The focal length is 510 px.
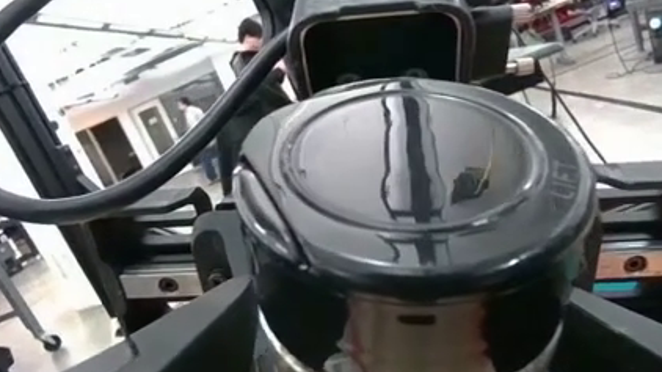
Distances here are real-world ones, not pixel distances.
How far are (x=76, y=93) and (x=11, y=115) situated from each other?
4.073 meters

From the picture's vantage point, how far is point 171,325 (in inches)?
3.18

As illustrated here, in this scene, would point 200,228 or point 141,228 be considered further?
point 141,228

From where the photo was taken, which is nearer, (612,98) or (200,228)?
(200,228)

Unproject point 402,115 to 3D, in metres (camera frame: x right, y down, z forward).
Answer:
(0.010, -0.009, 0.069)

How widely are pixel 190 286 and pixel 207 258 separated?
0.087 ft

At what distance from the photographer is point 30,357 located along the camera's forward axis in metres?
3.330

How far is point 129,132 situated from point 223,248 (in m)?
4.485

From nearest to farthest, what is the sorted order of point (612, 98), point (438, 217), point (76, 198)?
point (438, 217)
point (76, 198)
point (612, 98)

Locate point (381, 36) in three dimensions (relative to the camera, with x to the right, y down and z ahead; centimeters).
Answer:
(1.4, -3.9, 13.7)

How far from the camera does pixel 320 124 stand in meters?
0.069

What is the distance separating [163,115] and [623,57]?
167.10 inches

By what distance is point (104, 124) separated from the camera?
4.223 meters

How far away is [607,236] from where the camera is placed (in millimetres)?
148

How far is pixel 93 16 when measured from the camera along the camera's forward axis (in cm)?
408.8

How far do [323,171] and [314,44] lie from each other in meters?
0.085

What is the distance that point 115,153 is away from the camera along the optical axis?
4254 mm

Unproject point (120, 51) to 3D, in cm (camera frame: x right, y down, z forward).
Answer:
(-168.2, -107.3, 420.6)

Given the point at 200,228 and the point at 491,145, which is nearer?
the point at 491,145

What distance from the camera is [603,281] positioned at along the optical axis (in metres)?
0.155

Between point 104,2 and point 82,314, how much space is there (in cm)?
237.6

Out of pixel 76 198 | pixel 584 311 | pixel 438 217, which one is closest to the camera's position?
pixel 438 217

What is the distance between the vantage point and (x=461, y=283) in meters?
0.049
